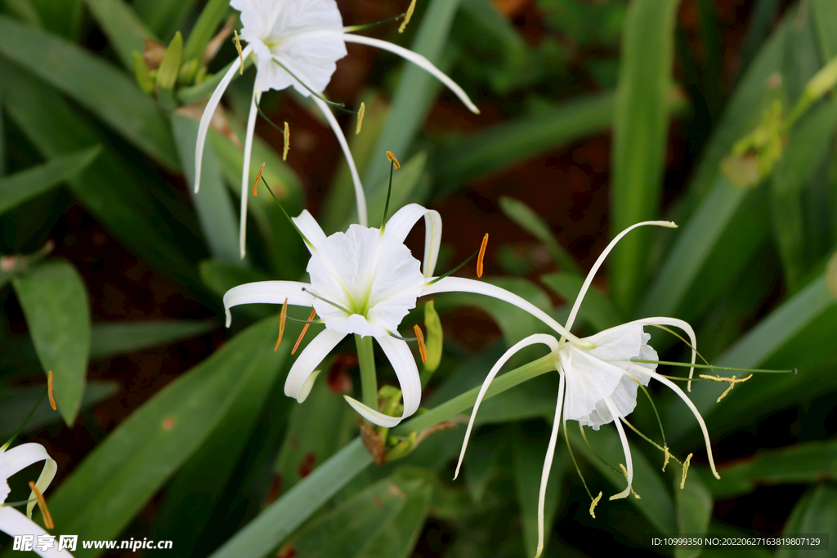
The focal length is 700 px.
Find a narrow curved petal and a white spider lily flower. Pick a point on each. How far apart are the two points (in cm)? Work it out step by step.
Narrow curved petal: at (247, 167), depth ≈ 26.8 cm
White spider lily flower: at (367, 296), depth ≈ 25.3 cm
Difference in the image plane ≈ 6.8 cm
Depth difference = 26.8 − 25.3 = 1.5 cm
Total distance = √(difference in the image plane² + depth difference²) = √(6.8² + 1.5²) = 7.0 cm
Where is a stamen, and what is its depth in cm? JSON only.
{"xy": [286, 215], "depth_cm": 24.9}
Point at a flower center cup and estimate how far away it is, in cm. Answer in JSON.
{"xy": [364, 282], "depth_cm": 25.2}
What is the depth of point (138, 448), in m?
0.37
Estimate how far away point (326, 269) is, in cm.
24.9
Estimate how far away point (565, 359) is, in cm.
24.8
